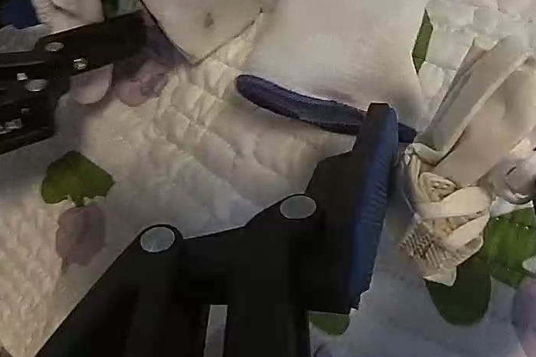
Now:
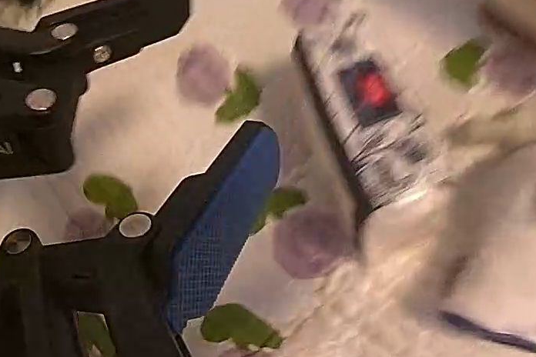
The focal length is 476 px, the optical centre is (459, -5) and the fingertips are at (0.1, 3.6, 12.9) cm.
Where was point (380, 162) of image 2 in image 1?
out of view
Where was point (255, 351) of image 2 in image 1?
[87, 205]
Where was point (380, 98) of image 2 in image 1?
out of view
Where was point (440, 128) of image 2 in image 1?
out of view
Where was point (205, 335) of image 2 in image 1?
[46, 199]
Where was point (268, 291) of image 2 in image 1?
[104, 131]
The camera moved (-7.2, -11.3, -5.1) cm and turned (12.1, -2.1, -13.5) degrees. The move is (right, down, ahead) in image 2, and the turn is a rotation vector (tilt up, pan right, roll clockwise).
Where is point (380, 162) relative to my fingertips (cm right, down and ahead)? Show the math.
In image 1: out of view, so can't triangulate
Estimated depth ≈ 21.3 cm
Right of the camera ≈ -3.8 cm
Down from the camera ≈ 7.9 cm
Offset = (right, down, depth) - fingertips = (-3.8, 7.9, 21.3) - (0.1, 3.6, 12.9) = (-3.9, 4.3, 8.4) cm
Between the fingers? no
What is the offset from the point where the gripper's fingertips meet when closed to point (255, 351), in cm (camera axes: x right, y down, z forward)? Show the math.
In image 1: (87, 205)
Lens distortion: too large to triangulate
Estimated depth ≈ 18.8 cm
Right of the camera ≈ -11.2 cm
Down from the camera ≈ 19.6 cm
Offset = (right, down, depth) - fingertips = (-11.2, 19.6, 18.8) - (0.1, 3.6, 12.9) = (-11.3, 16.0, 5.9) cm
Between the fingers? no
